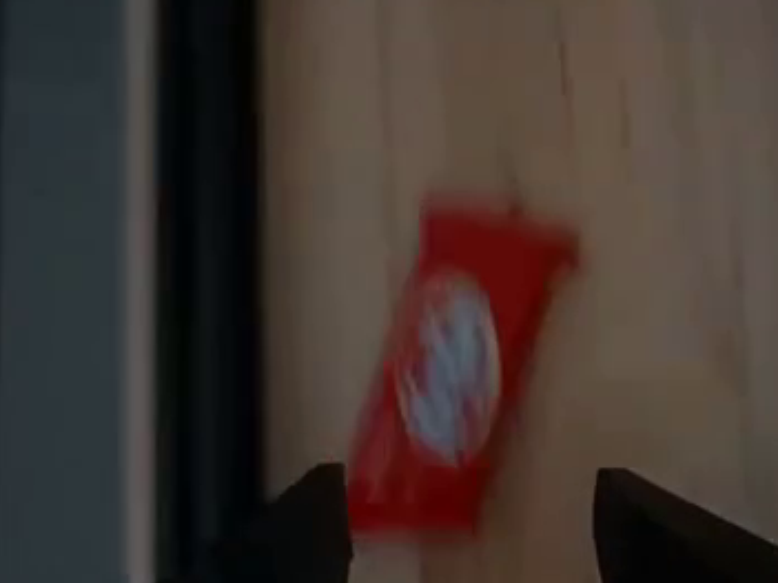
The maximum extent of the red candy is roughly sixty-eight millimetres.
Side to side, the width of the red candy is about twenty-nine millimetres.
